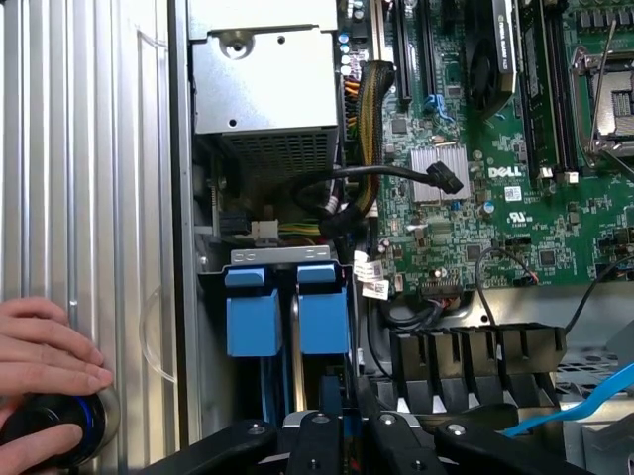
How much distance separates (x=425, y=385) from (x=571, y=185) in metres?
0.213

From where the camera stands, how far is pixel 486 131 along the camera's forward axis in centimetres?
32.1

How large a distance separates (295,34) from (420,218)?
18.5cm

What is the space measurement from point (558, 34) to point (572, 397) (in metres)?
0.283

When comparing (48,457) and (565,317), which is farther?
(565,317)

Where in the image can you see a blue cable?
(584,406)

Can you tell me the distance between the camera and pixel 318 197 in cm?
31.9

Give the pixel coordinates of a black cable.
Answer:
[396,171]

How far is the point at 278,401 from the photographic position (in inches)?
7.72

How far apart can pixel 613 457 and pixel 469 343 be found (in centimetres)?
8.7

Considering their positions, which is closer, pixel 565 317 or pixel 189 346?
pixel 189 346

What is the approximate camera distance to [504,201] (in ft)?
1.037

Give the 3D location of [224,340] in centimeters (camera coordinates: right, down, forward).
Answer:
(-4.6, 4.9, 19.3)

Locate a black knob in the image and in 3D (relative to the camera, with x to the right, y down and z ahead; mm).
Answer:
(48, 414), at (-193, 124, 278)

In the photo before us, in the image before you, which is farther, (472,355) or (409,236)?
(409,236)

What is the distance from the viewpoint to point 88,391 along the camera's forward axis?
29.4 cm

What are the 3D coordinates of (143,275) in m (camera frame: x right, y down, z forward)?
(-0.152, 0.030, 0.341)

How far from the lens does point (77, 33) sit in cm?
35.8

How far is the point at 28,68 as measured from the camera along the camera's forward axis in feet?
1.169

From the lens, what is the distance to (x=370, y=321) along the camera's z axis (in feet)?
1.053
